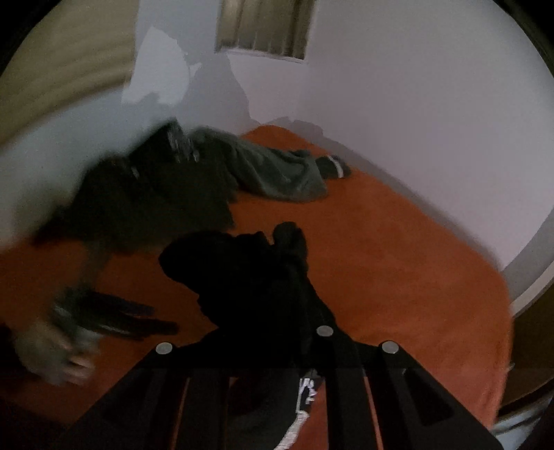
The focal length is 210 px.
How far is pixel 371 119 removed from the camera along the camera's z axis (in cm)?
82.9

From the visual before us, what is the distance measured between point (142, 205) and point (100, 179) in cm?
16.3

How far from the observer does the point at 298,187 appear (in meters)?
0.65

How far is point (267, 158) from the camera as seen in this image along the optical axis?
65.0 centimetres

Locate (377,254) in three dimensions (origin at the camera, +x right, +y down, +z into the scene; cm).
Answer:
(27.8, 5.8, 53.7)

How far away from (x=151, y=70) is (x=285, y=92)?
2.498ft

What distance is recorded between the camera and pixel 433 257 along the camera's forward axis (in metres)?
0.55

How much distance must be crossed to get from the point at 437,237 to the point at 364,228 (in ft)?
1.10

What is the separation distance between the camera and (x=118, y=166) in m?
0.48

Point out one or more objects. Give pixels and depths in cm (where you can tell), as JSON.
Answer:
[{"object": "orange bedspread", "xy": [398, 242], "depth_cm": 57.8}, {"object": "black shirt", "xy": [256, 277]}]

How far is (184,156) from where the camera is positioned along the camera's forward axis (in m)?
0.53

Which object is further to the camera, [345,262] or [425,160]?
[425,160]

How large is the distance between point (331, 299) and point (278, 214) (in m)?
0.28

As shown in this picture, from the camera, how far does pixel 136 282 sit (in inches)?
15.15

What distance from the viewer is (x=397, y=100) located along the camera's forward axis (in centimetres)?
69.7

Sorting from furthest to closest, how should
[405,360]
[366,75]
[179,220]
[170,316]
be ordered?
[366,75] → [179,220] → [170,316] → [405,360]

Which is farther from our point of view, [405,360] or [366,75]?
[366,75]

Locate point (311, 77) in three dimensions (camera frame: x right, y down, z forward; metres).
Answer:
(0.179, -0.800, 0.875)
